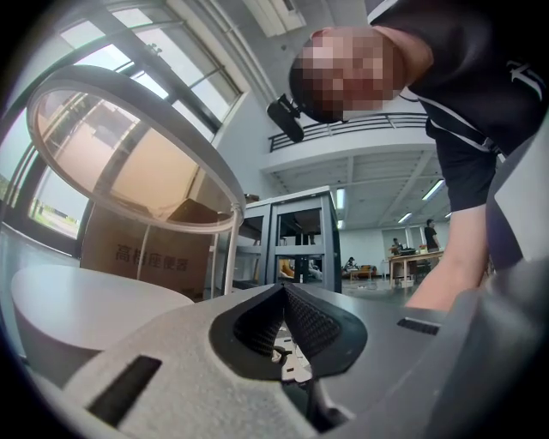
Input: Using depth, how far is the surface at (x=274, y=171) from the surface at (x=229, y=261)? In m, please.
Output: Approximately 2.96 m.
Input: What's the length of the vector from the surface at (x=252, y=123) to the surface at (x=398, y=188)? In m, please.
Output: 4.57 m or so.
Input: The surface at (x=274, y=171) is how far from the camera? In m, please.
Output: Maybe 2.92 m.
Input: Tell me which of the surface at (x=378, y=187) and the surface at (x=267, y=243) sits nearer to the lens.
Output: That would be the surface at (x=267, y=243).
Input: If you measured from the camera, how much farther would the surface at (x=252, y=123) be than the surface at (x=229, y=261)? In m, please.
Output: That's about 2.47 m.
